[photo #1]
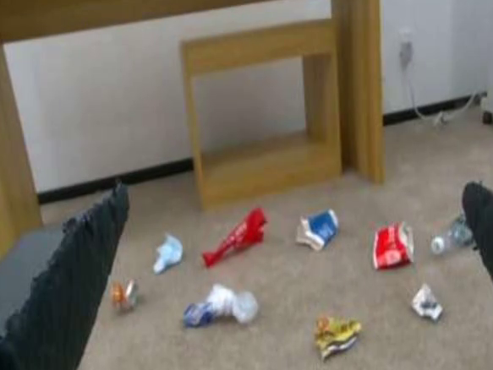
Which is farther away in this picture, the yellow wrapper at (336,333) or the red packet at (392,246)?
The red packet.
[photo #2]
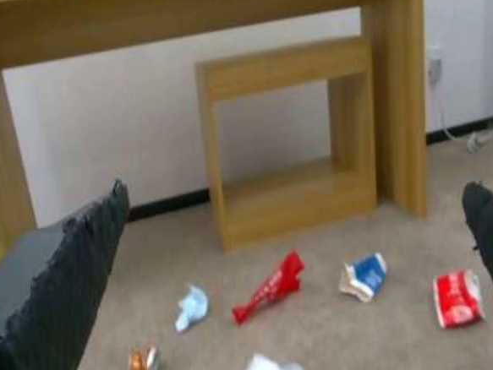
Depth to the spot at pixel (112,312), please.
119.0 cm.
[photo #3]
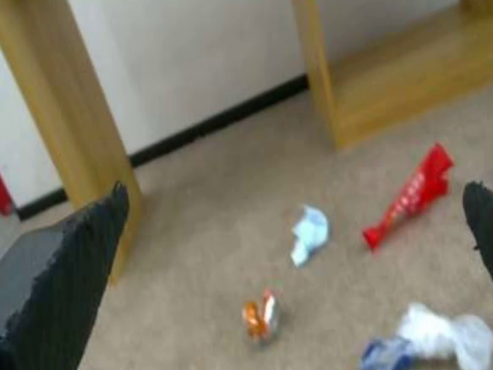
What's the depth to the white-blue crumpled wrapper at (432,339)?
54.5 cm.
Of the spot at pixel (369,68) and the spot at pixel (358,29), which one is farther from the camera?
The spot at pixel (358,29).
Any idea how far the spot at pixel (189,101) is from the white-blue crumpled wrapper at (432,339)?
121.4 cm.
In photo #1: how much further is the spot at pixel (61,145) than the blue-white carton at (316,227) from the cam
68.4 cm.
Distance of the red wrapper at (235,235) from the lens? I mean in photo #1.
123.4 cm.
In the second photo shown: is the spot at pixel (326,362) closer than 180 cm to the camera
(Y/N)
Y.
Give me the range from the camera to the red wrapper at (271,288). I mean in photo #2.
106.0 cm.
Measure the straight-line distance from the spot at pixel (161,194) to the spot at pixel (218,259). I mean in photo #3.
45.8 cm.
